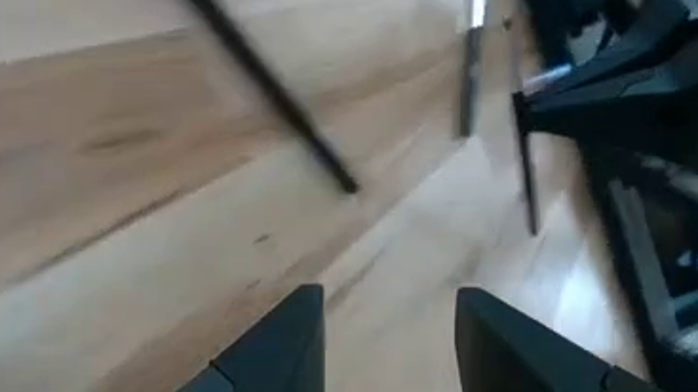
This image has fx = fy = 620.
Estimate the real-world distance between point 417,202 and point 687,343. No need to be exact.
Around 41 cm.
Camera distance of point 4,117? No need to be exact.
Around 13 cm.
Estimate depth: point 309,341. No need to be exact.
Around 8 cm.
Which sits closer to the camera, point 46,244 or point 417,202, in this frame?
Point 46,244.
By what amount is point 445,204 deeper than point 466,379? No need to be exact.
Around 20 cm.
